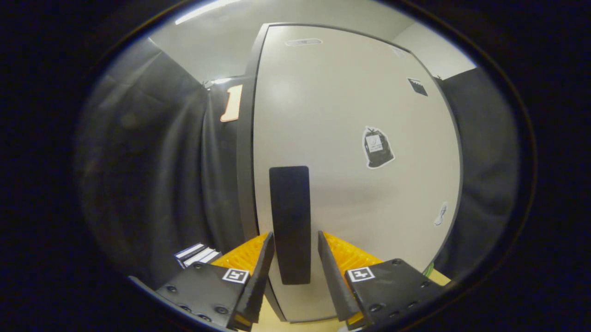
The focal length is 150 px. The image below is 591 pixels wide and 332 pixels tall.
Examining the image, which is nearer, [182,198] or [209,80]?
[182,198]

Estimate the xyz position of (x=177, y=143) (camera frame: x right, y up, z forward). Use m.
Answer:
(-0.642, 0.174, 0.592)

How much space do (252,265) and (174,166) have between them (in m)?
0.79

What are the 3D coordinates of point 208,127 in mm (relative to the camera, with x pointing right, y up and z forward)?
(-563, 315, 779)

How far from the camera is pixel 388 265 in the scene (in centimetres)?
6.4

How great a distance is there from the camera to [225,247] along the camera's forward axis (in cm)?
67.2

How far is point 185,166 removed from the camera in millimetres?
651

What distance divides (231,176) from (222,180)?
55 millimetres

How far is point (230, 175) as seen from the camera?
735 mm

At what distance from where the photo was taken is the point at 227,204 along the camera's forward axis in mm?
707

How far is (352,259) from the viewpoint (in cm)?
8.5

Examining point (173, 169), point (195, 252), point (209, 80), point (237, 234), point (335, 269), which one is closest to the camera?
point (335, 269)

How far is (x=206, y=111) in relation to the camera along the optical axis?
80.5 cm

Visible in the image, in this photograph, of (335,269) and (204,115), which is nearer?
(335,269)

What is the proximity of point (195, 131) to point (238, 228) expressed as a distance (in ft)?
2.26

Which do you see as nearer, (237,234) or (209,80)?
(237,234)

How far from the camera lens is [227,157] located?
75.3cm

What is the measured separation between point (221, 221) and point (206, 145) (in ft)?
1.64

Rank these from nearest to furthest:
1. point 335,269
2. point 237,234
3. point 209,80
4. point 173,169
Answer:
1. point 335,269
2. point 173,169
3. point 237,234
4. point 209,80

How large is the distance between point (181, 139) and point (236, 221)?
0.59 meters

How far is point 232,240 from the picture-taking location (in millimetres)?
685

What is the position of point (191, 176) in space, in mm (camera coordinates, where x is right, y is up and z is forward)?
(-595, -32, 685)

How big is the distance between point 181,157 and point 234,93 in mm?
601
